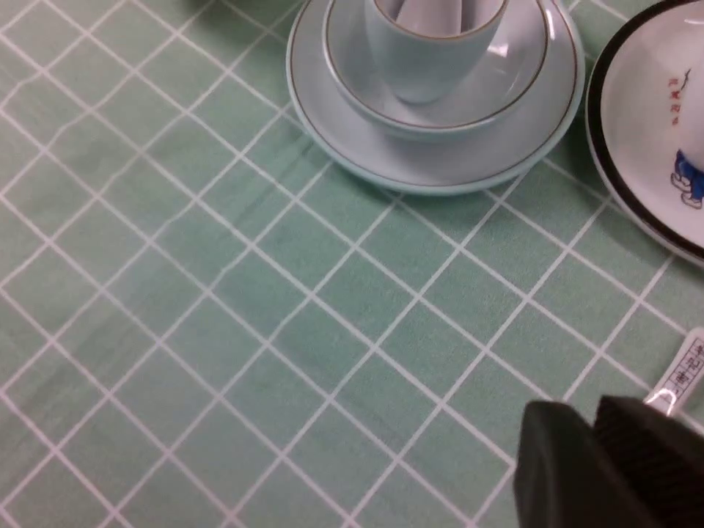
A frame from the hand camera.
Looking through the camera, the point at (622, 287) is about 15.2 in away.
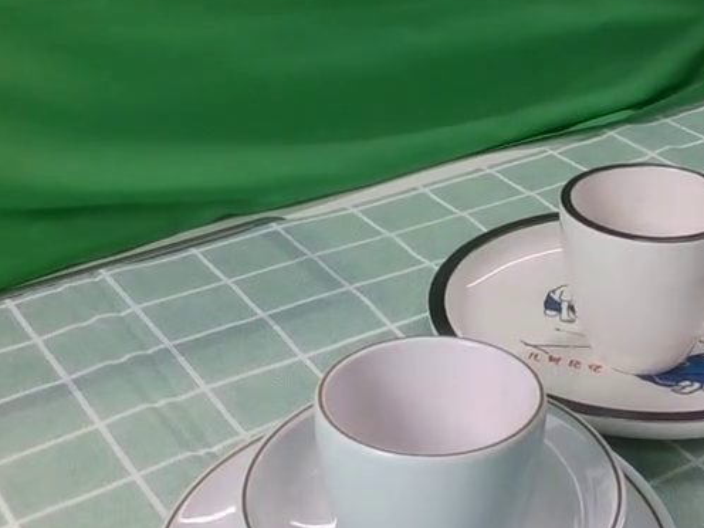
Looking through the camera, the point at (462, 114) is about 30.3 in away.
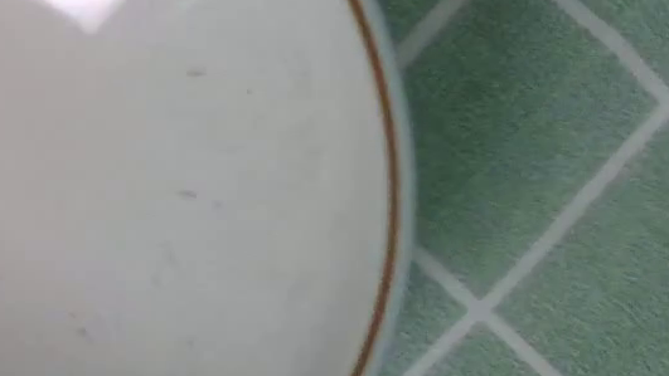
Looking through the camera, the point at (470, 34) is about 7.4 in away.
